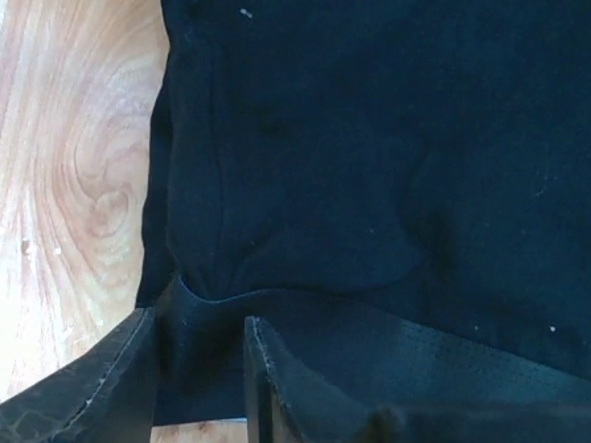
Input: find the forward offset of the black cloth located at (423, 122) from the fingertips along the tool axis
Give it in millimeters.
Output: About 61 mm
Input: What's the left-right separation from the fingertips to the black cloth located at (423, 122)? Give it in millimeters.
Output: Right 67 mm
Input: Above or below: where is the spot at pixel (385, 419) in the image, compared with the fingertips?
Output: Below
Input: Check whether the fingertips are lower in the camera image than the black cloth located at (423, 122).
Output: Yes
